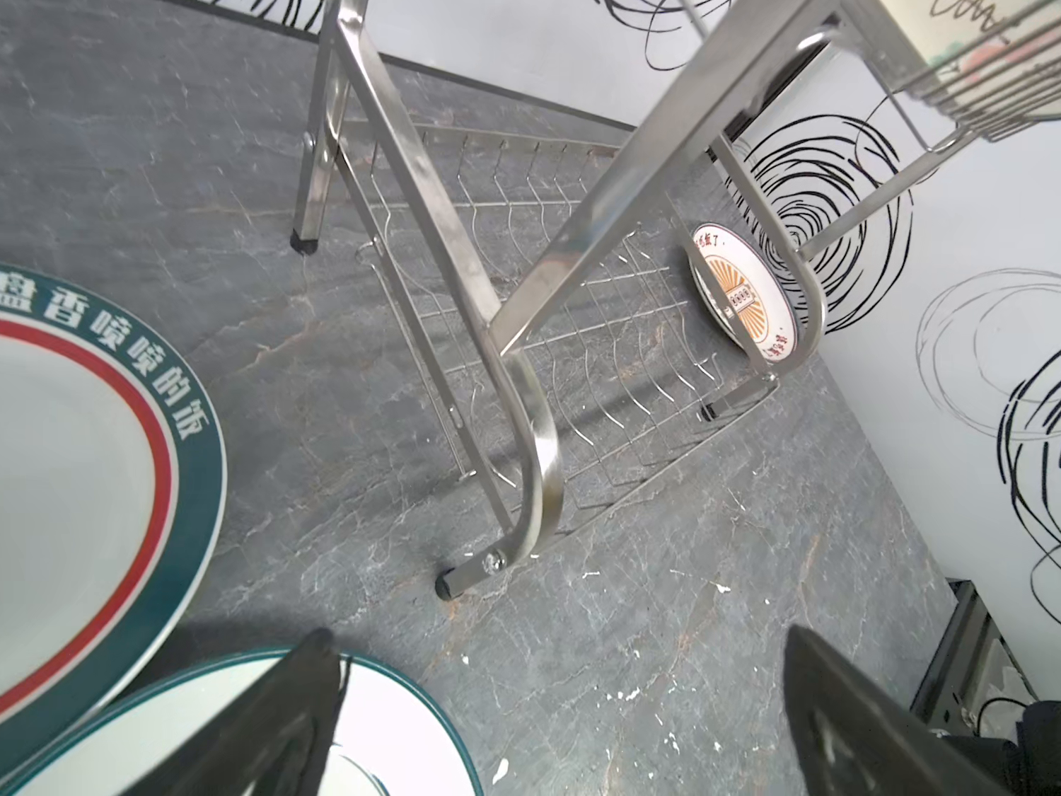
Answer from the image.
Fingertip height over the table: 20 cm.
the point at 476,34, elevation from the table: 2 cm.
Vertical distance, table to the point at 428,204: 15 cm.
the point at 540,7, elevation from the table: 7 cm.
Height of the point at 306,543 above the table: 0 cm.
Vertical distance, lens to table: 29 cm.
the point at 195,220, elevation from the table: 0 cm.
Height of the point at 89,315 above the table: 2 cm.
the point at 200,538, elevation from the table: 2 cm.
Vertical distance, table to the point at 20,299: 2 cm.
